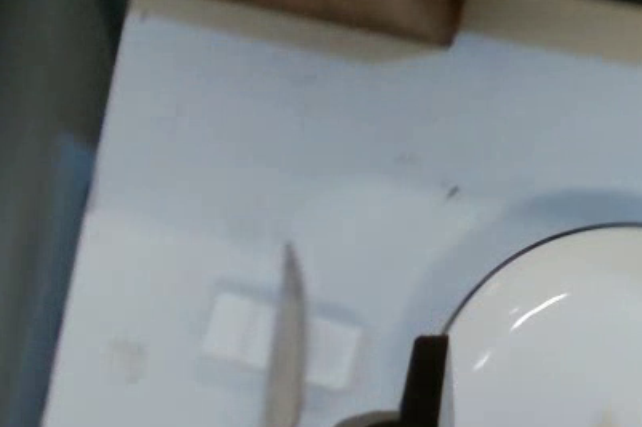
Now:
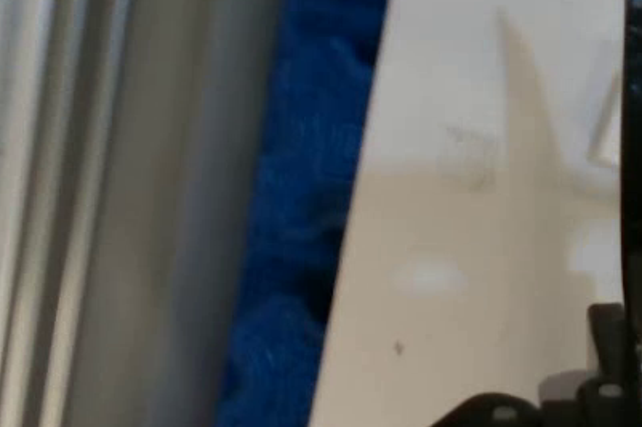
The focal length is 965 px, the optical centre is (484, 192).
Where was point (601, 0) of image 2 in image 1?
[203, 263]
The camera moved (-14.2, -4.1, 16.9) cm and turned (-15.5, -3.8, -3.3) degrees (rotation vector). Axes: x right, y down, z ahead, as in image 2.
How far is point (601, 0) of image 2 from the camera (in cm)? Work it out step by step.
In image 1: (203, 263)
Lens distortion: small
Corrected for the turn = (203, 263) rotated by (15.5, 3.8, 3.3) degrees = (271, -14)
Shift in x = 271 - 601 = -330 px
Pixels from centre = 271 - 484 = -213 px
Depth = (focal length · move right - pixels from centre · move ahead) / shift = (965 · (-14.2) - (-213) · 16.9) / (-330) = (-13703 - (-3599.7)) / (-330) = -10103.3 / (-330) = 30.6 cm
